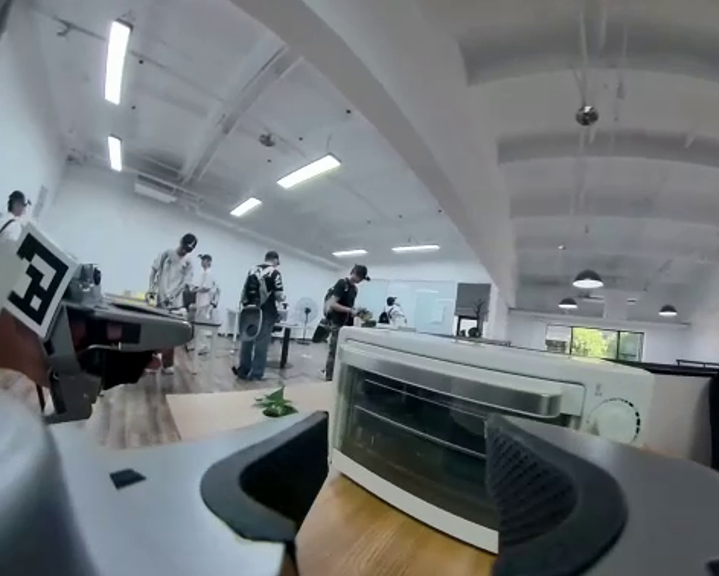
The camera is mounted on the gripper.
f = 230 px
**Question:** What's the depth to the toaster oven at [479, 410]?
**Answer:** about 23 centimetres

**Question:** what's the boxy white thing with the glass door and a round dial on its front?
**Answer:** it's a toaster oven.

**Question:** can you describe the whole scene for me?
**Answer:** a gripper with two dark fingers is in front of a white toaster oven on a wooden surface. behind it is a big white room with a wood-look floor, where several people are standing around. long bright lights hang from the ceiling on the left, and there's a window with greenery outside on the right.

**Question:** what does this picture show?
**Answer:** it shows a gripper's view of a white toaster oven in a large bright room with several people in the background.

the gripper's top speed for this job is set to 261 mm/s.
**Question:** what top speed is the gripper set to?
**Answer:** the gripper's top speed is set to 261 mm/s.

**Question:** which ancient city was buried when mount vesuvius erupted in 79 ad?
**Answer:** pompeii

